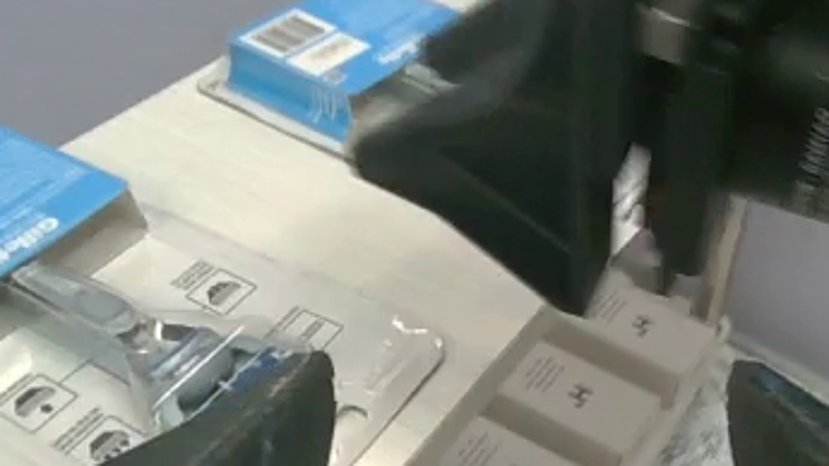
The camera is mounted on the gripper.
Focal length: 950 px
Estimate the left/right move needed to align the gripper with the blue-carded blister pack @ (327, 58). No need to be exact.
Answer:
3 inches to the left, more or less.
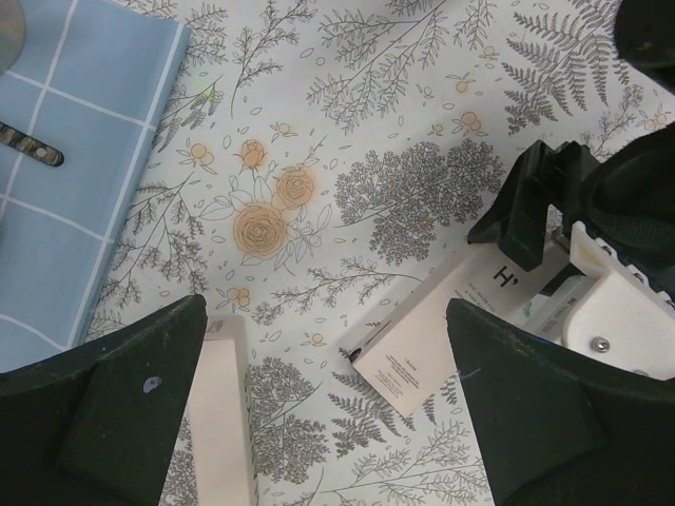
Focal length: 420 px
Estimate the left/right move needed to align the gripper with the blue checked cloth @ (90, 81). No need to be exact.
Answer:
7 inches to the left, more or less.
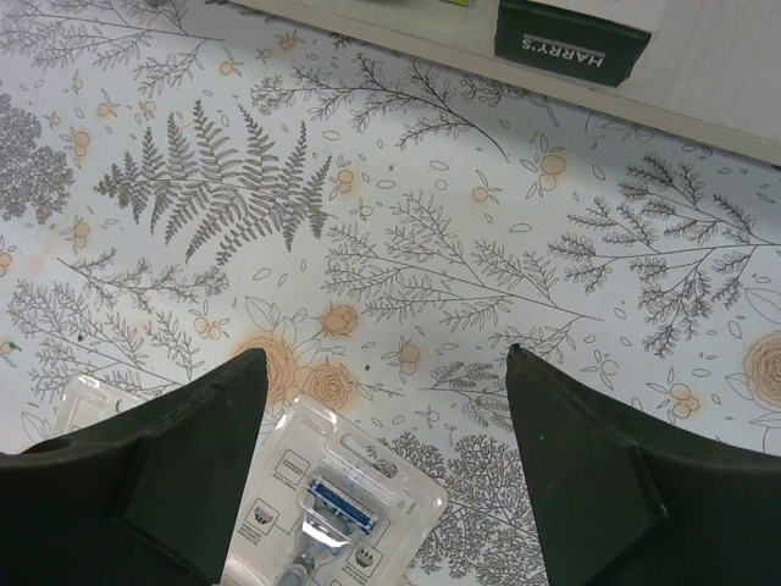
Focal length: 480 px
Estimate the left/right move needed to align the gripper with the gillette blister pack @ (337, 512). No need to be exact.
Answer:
1 inch to the left, more or less.
